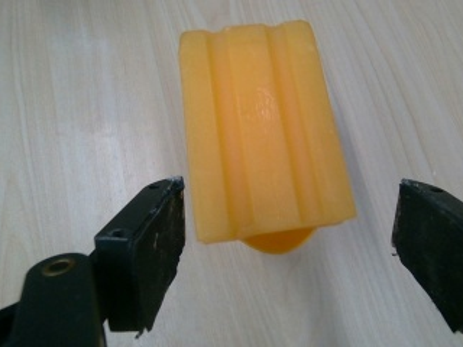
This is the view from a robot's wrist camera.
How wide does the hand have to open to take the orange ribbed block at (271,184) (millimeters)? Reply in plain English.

My estimate is 69 mm.

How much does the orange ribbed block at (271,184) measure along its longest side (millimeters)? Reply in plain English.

Maybe 117 mm.

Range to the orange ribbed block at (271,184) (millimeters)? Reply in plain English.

Somewhere near 140 mm.

